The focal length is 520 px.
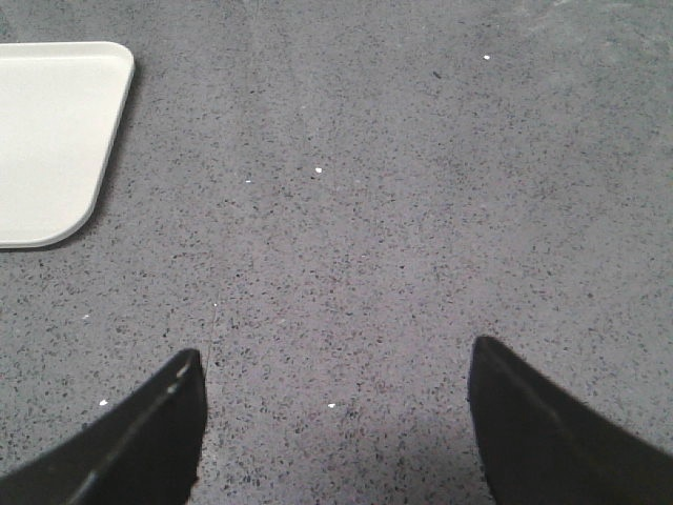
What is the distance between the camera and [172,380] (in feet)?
0.315

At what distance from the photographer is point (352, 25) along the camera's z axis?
1.661ft

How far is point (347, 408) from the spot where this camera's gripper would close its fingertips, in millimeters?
182

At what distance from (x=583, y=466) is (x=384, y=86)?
41.7 centimetres

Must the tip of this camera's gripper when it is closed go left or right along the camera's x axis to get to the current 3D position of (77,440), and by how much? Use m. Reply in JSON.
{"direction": "left", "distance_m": 0.041}

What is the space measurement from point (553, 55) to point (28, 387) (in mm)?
486

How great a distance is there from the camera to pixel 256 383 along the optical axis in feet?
0.970

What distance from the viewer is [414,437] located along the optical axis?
0.279 m

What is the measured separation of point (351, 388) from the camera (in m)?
0.294

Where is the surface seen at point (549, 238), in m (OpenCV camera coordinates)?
(0.148, -0.001, 0.356)

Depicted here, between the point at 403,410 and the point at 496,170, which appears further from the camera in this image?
the point at 496,170

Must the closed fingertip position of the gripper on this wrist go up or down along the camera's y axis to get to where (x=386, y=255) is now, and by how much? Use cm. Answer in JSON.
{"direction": "up", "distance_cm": 2.2}

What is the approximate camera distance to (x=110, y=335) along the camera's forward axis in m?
0.313

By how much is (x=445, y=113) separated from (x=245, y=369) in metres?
0.265

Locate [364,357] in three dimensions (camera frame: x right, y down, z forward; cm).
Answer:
(1.8, 6.9, 30.5)

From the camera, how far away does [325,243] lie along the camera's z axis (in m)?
0.353

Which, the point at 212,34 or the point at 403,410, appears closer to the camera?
the point at 403,410

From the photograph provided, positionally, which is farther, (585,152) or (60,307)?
(585,152)

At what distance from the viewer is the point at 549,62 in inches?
18.57

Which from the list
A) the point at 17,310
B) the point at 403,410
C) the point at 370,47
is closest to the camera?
the point at 403,410

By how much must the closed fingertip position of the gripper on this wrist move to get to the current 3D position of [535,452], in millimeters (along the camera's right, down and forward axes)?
(29, 2, -34)

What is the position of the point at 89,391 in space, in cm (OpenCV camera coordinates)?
(-13.6, 8.5, 29.2)

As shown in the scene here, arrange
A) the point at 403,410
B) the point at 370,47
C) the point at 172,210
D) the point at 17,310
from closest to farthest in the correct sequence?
1. the point at 403,410
2. the point at 17,310
3. the point at 172,210
4. the point at 370,47

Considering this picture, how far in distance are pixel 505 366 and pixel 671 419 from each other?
0.252m

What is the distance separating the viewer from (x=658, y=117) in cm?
42.8

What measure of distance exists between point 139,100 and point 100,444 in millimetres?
412

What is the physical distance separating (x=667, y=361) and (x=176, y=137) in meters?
0.370
